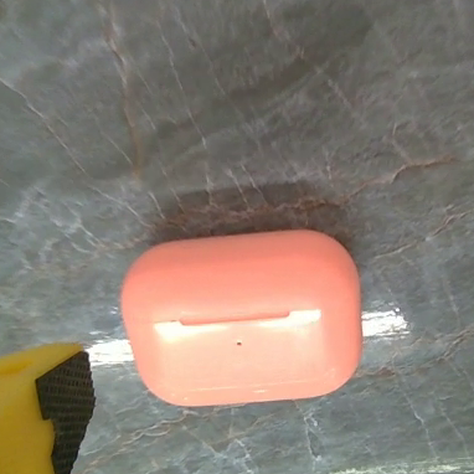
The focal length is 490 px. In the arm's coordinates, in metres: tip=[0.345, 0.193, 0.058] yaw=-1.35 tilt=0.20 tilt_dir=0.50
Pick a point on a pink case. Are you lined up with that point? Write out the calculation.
Pink case: at (243, 315)
Where the gripper would land: (303, 309)
Gap right in the picture ≈ -0.015 m
Gap up in the picture ≈ -0.002 m
Picture right, in the arm's axes = (cos(yaw), sin(yaw)) = (cos(-1.35), sin(-1.35)) = (0.219, -0.976)
Picture up, in the arm's axes = (-sin(yaw), cos(yaw)) = (0.976, 0.219)
Move = gap right * picture right + gap up * picture up = -0.015 * (0.219, -0.976) + (-0.002) * (0.976, 0.219) = (-0.005, 0.014) m
New position = tip + move = (0.345, 0.193) + (-0.005, 0.014) = (0.340, 0.207) m
Distance to move = sqrt((-0.005)^2 + 0.014^2) = 0.015 m
Lined up (within 0.02 m)? 0.015 < 0.02, so yes
